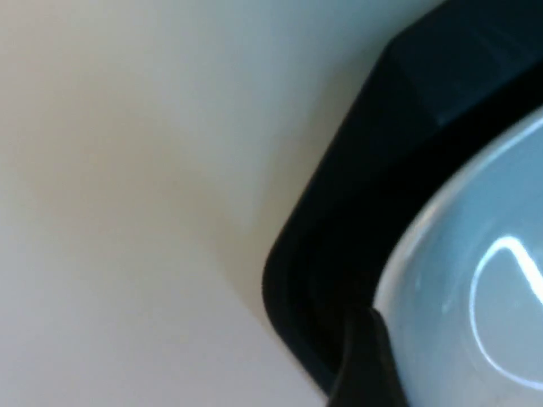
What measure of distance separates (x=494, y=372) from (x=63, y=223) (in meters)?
0.143

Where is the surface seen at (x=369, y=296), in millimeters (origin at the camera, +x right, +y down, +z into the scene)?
(30, 29, 158)

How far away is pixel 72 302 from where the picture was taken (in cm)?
16.4

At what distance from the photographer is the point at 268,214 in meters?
0.159

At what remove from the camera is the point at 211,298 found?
16.4 centimetres

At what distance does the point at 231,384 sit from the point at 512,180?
0.107 m

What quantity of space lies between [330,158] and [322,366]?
0.067 m

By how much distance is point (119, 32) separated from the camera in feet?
0.492

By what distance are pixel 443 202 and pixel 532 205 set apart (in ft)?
0.125

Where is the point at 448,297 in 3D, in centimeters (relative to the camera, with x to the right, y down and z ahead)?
(5.4, 2.9, 15.6)

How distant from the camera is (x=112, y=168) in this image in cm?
15.7

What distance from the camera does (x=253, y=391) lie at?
0.554 feet

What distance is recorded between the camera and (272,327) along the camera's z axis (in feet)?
0.520

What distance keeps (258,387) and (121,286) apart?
55mm

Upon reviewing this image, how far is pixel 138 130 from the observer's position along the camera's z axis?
155mm

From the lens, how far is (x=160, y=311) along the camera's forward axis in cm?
16.5

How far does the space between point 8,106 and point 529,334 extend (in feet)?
0.570

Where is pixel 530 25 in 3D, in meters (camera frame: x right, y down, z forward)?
(0.064, -0.044, 0.125)
